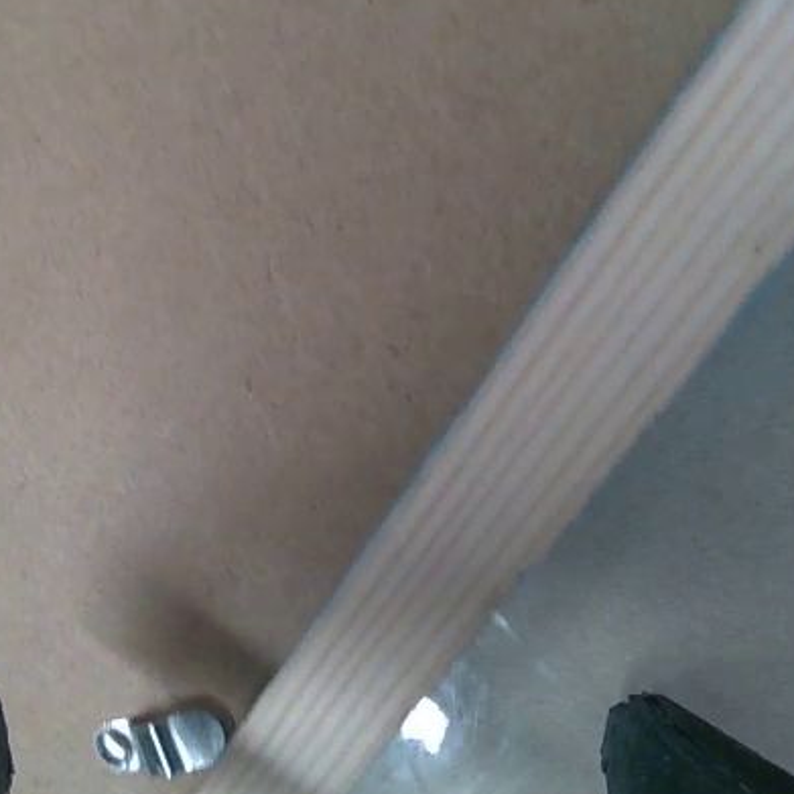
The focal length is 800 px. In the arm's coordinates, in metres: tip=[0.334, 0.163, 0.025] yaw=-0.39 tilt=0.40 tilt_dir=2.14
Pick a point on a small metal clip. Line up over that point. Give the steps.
Small metal clip: pixel (163, 742)
Spot straight below the gripper: (331, 700)
Gap right in the image: about -0.028 m
Gap up in the image: about -0.015 m
Image right, in the arm's axes = (cos(yaw), sin(yaw)) = (cos(-0.39), sin(-0.39)) = (0.925, -0.380)
Image up, in the arm's axes = (-sin(yaw), cos(yaw)) = (0.380, 0.925)
Move = gap right * image right + gap up * image up = -0.028 * (0.925, -0.380) + (-0.015) * (0.380, 0.925) = (-0.032, -0.003) m
New position = tip + move = (0.334, 0.163) + (-0.032, -0.003) = (0.302, 0.160) m
Length of the move = sqrt((-0.032)^2 + (-0.003)^2) = 0.032 m
Lined up before the move (within 0.02 m)? 0.032 >= 0.02, so no
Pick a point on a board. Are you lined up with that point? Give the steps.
Board: pixel (17, 285)
Spot straight below the gripper: (331, 700)
Gap right in the image: about -0.051 m
Gap up in the image: about 0.054 m
Image right, in the arm's axes = (cos(yaw), sin(yaw)) = (cos(-0.39), sin(-0.39)) = (0.925, -0.380)
Image up, in the arm's axes = (-sin(yaw), cos(yaw)) = (0.380, 0.925)
Move = gap right * image right + gap up * image up = -0.051 * (0.925, -0.380) + 0.054 * (0.380, 0.925) = (-0.027, 0.069) m
New position = tip + move = (0.334, 0.163) + (-0.027, 0.069) = (0.307, 0.232) m
Length of the move = sqrt((-0.027)^2 + 0.069^2) = 0.074 m
Lined up (within 0.02 m)? 0.074 >= 0.02, so no
